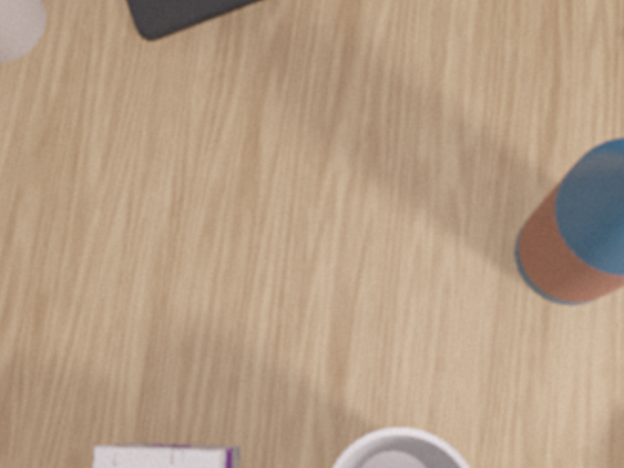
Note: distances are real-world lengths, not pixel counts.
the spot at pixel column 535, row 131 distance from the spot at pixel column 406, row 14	0.114 m
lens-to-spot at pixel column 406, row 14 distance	0.527 m
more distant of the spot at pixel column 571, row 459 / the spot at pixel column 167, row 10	the spot at pixel column 167, row 10
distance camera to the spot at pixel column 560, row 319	0.477 m
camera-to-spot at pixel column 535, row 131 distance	0.504 m
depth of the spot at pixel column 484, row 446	0.462 m
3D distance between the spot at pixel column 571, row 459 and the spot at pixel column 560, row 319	0.080 m
